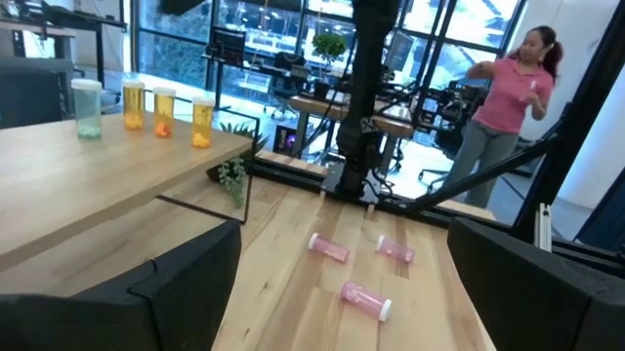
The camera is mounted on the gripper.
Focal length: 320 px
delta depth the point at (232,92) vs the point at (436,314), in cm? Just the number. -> 405.7
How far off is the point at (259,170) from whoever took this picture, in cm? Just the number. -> 72.6
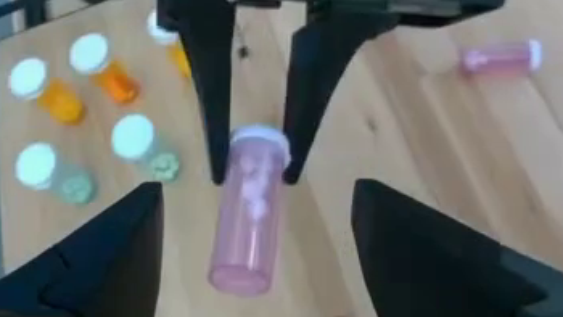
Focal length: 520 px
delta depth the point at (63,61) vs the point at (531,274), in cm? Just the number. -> 31.5
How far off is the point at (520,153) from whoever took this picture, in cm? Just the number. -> 47.7
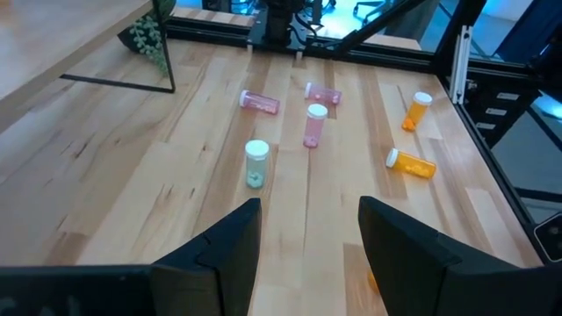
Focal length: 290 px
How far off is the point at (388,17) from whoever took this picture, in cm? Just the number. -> 55.4
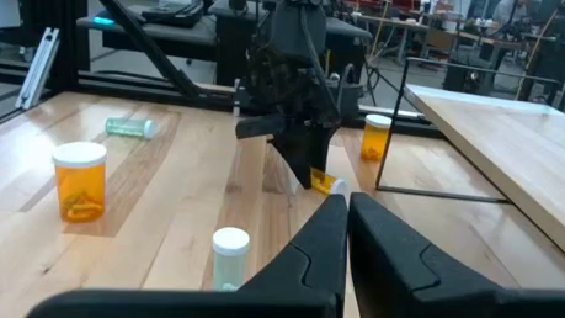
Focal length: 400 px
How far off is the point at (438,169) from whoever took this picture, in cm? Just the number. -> 63.4
